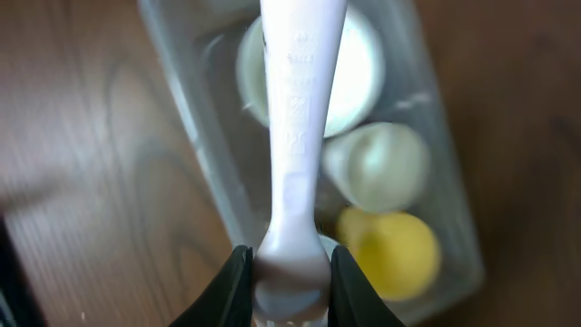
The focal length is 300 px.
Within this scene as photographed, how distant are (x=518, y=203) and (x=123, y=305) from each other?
474 mm

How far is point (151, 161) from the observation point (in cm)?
30.5

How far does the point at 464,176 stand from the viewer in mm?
349

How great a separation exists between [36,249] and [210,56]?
10.45 inches

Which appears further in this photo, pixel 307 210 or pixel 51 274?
pixel 51 274

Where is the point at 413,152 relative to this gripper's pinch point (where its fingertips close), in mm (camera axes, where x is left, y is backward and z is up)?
(-103, -145, 43)

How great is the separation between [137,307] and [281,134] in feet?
1.081

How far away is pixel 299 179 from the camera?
8.2 cm

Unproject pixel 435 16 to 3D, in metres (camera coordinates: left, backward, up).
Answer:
(-0.167, -0.330, 0.164)

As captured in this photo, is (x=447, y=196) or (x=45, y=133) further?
(x=447, y=196)

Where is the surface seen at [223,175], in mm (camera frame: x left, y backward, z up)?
(68, -315, -14)

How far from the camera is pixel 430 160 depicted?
342mm

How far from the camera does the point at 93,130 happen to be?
297mm

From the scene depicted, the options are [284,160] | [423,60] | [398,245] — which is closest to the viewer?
[284,160]

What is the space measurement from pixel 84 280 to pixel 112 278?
0.027 meters

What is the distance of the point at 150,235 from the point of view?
0.311m

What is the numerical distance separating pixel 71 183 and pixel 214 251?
16.1 centimetres

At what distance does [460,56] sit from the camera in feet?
1.105

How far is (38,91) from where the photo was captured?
0.288m

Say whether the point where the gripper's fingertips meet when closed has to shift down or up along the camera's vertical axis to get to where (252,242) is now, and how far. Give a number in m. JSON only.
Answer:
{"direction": "down", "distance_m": 0.054}

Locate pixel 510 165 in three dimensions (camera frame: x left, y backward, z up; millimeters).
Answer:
(-270, -354, -4)

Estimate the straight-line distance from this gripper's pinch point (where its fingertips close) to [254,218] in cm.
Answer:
23.1

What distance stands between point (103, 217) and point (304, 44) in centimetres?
31.8

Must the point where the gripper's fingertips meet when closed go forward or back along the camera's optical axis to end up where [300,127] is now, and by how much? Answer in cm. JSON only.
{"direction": "back", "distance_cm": 1.8}

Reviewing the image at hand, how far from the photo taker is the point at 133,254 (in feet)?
1.017

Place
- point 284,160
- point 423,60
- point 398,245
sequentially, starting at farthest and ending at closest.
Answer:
1. point 423,60
2. point 398,245
3. point 284,160

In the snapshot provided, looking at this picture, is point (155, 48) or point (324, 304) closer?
point (324, 304)
